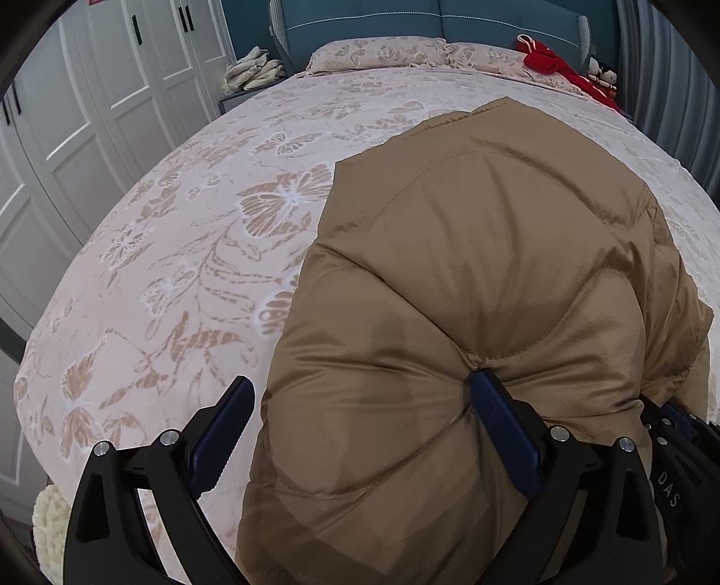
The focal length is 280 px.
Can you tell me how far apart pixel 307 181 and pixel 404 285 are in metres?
0.25

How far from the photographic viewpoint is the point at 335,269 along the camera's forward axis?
0.388 ft

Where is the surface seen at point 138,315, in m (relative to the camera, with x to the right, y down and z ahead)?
(-0.215, 0.012, 0.206)

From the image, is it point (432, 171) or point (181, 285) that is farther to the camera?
point (181, 285)

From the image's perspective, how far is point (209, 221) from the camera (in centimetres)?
28.0

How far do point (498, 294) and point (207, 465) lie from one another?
0.12 meters

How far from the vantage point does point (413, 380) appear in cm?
10.2

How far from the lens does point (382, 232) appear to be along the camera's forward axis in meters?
0.11

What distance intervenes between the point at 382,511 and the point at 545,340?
0.09 meters

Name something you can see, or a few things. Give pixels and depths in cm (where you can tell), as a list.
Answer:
- bed (180, 252): 25.3 cm
- red garment (554, 63)
- tan quilted puffer jacket (473, 288): 9.9 cm

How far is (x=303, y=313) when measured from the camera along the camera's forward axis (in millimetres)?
114

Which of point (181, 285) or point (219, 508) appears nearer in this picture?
point (219, 508)

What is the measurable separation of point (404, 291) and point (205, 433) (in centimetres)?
8.7

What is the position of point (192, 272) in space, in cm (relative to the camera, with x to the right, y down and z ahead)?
(-16.1, -2.8, 23.0)

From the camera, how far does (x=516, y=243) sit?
0.305 ft

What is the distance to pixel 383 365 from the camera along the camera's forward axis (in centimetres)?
10.1

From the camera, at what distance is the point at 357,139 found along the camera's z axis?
0.36 m

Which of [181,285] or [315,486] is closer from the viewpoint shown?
[315,486]
